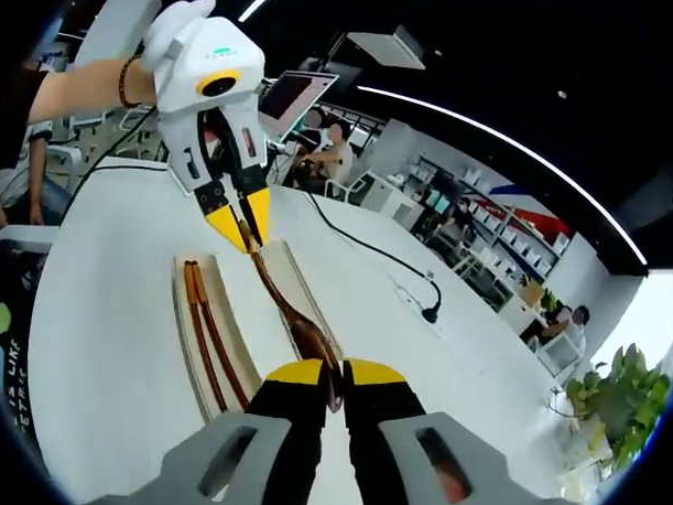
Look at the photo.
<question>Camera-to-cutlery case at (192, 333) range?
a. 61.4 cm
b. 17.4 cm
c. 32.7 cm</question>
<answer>b</answer>
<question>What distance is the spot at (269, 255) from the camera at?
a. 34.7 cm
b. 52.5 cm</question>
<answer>a</answer>
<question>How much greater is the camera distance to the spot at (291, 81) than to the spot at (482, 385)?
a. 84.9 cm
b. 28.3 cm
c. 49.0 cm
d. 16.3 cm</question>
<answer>b</answer>
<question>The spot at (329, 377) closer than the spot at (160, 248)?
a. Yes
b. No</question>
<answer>a</answer>
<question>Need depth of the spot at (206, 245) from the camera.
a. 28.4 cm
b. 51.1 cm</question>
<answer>a</answer>
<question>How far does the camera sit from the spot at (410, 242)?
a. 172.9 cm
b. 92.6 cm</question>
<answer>b</answer>
